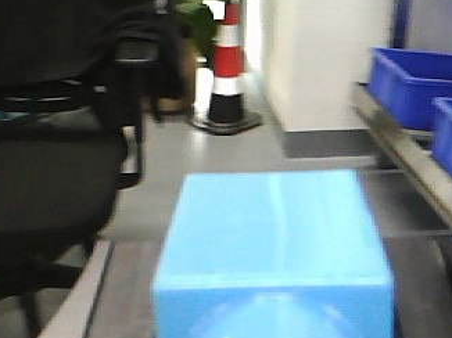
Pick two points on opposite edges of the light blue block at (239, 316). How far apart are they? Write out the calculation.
Actual size ≈ 3.0 cm
Edge pixels: (154, 319), (394, 313)
Size in pixels = sqrt((394 - 154)^2 + (319 - 313)^2) = 240 px
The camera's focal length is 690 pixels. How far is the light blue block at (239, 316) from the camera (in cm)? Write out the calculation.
Depth = focal length * actual size / size in pixels = 690 * 3.0 / 240 = 8.6 cm
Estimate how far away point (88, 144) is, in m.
1.540
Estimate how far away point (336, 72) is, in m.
2.389
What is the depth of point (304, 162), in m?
2.481
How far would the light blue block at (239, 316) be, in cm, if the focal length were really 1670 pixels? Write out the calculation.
Depth = focal length * actual size / size in pixels = 1670 * 3.0 / 240 = 20.9 cm
